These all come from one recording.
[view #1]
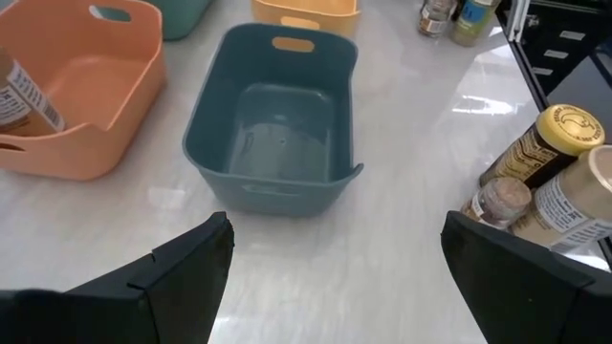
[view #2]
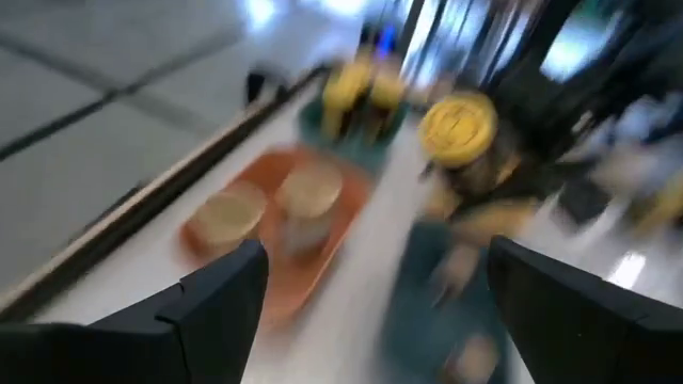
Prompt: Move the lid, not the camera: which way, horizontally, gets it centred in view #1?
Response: left

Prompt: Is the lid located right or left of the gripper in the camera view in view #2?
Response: right

